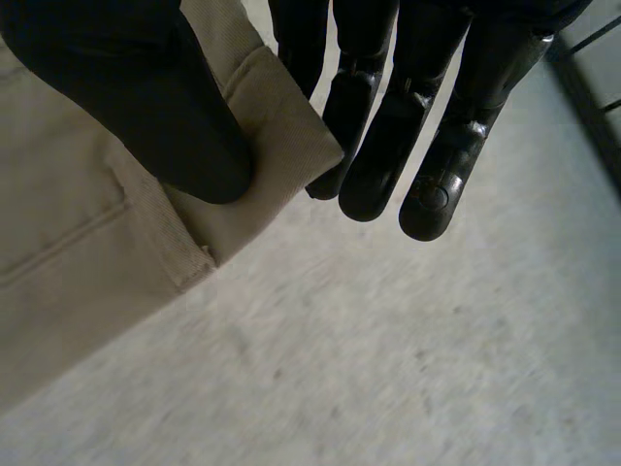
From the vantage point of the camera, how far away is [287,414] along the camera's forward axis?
528 millimetres

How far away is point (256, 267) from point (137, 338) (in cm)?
18.5

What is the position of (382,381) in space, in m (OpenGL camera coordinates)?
(0.121, -0.243, -0.612)

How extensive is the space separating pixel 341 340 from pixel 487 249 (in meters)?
0.414

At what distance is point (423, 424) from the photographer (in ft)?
2.039

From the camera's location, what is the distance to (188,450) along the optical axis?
18.22 inches

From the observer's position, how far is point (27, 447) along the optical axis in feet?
1.309

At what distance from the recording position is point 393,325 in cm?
65.1

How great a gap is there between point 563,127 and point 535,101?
0.125 metres

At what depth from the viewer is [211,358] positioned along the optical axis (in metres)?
0.504

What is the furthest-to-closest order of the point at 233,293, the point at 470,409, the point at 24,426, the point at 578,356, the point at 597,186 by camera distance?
the point at 597,186, the point at 578,356, the point at 470,409, the point at 233,293, the point at 24,426

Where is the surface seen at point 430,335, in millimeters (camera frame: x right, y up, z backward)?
(219, -188, -680)

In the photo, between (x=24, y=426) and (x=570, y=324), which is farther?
(x=570, y=324)

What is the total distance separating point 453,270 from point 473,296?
0.066 meters

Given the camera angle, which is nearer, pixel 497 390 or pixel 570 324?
pixel 497 390

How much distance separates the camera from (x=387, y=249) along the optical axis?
0.690 m

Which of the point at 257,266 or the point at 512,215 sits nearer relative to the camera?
the point at 257,266

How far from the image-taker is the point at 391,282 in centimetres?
67.3

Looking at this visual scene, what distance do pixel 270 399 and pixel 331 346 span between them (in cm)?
12.2

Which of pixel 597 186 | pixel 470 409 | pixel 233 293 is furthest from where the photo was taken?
pixel 597 186

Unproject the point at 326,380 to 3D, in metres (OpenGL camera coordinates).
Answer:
(0.029, -0.224, -0.569)

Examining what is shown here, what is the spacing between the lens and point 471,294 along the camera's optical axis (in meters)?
0.751

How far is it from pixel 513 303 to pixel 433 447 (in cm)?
35.3
